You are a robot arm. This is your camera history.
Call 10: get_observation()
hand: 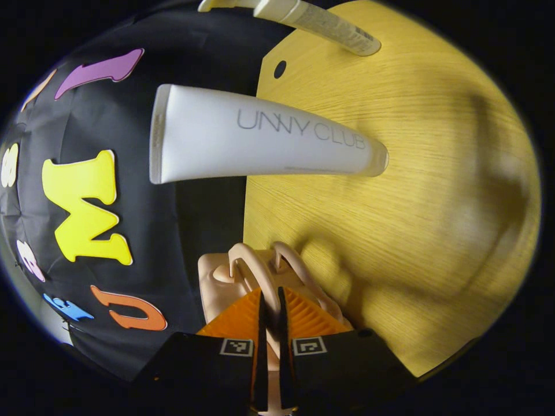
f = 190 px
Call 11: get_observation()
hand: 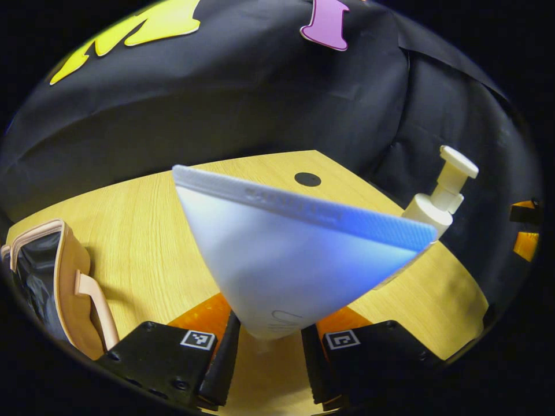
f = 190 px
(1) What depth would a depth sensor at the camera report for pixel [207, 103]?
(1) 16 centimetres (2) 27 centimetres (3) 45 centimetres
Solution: 2
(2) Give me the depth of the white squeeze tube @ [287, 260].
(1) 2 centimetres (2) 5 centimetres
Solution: 2
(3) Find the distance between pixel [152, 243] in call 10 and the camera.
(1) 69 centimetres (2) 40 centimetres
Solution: 2
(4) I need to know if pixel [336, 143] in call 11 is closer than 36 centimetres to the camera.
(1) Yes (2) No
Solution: 2
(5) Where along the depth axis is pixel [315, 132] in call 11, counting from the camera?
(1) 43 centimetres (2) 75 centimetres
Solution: 1
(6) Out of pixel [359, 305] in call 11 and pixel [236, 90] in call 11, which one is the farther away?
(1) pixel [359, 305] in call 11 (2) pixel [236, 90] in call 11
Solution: 2
